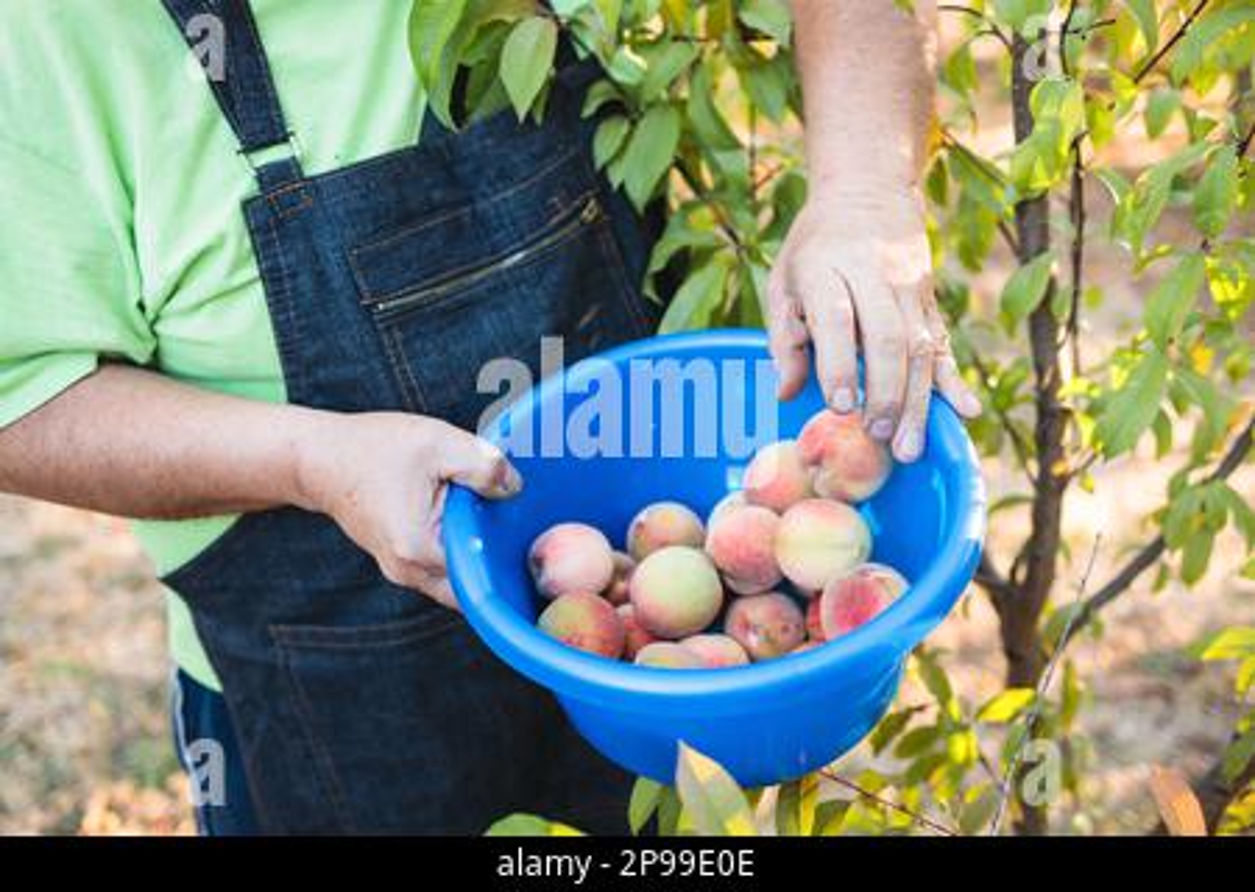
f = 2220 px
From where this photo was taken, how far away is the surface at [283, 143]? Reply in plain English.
I'd say 1.51 m.
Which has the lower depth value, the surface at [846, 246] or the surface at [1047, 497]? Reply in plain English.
It looks like the surface at [846, 246] is nearer.
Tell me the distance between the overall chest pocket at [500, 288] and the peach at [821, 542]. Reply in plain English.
I get 0.31 m.
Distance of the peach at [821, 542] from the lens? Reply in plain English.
Its depth is about 1.45 m.
